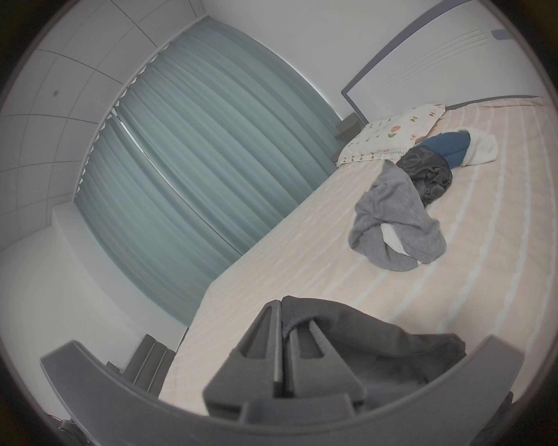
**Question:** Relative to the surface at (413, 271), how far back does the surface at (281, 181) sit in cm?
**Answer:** About 117.0 centimeters.

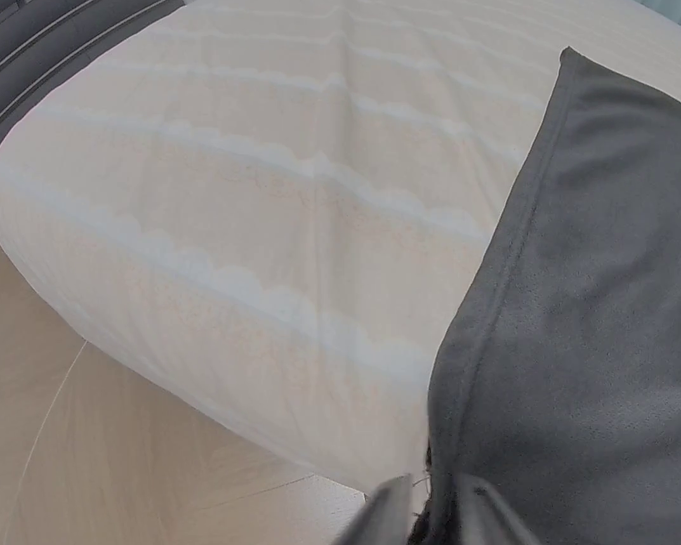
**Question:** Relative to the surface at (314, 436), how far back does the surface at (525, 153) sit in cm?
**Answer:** About 6.2 centimeters.

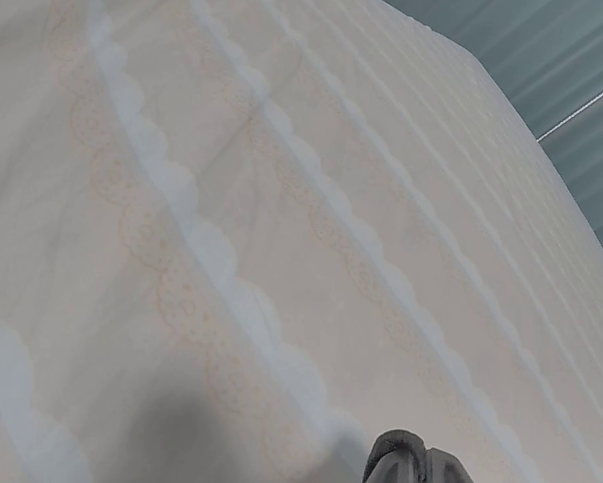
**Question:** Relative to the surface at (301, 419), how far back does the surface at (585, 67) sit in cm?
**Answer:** About 73.8 centimeters.

